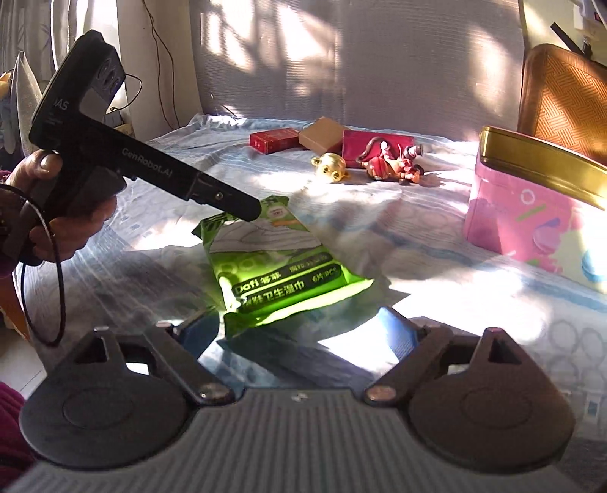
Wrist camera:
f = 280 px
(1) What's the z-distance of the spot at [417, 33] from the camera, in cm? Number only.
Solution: 37
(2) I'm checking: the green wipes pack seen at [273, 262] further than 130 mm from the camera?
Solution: yes
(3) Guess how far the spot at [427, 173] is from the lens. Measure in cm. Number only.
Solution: 36
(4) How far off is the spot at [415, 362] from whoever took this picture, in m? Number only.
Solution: 0.07
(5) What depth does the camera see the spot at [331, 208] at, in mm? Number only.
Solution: 280
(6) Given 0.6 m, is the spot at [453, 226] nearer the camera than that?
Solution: yes
